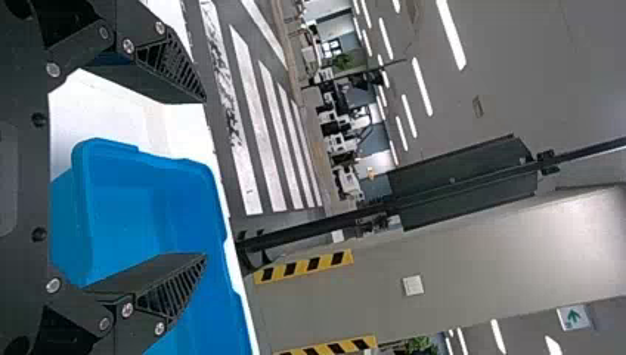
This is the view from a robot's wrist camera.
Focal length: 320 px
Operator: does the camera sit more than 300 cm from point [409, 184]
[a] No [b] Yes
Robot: a
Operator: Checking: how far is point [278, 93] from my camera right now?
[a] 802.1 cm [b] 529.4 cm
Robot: b
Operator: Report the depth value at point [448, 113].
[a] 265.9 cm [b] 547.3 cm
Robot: b
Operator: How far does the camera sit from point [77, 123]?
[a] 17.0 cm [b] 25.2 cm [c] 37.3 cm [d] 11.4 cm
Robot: c
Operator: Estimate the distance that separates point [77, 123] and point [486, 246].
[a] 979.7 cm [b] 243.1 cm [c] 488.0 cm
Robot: b
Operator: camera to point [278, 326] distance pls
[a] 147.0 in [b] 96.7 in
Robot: b
